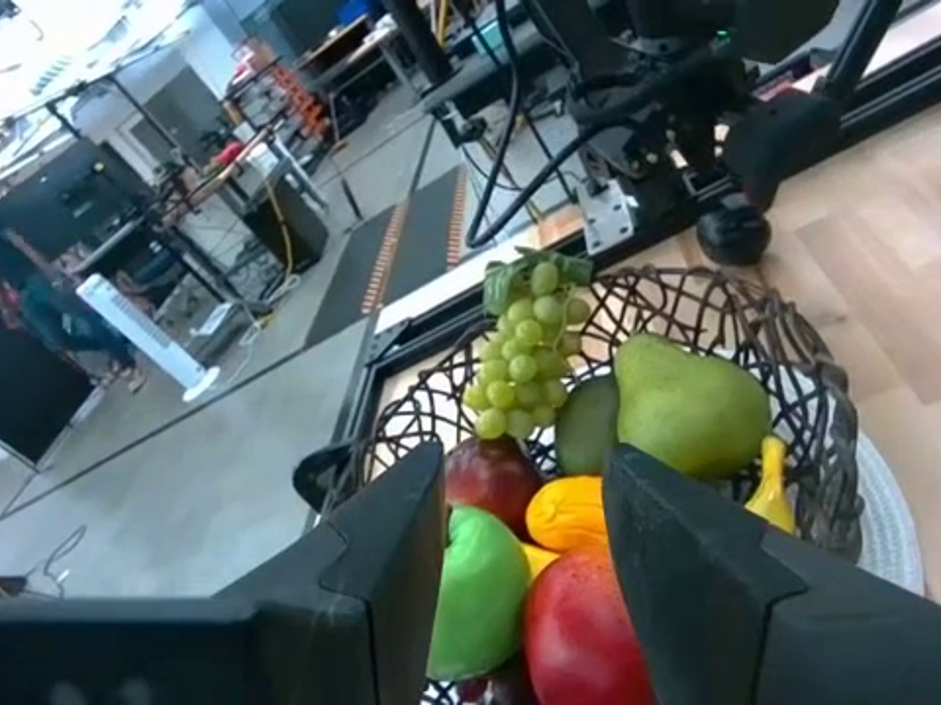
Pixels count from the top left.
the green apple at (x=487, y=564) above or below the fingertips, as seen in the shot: below
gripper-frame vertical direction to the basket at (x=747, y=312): down
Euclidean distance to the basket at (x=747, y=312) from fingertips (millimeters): 298
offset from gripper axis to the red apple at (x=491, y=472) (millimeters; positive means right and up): (3, -144)
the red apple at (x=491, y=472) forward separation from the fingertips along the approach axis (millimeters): 246
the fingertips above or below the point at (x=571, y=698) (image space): above
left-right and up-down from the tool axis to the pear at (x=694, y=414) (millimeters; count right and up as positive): (104, -80)
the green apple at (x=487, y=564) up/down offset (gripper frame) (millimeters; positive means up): -133
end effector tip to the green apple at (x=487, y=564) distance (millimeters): 196
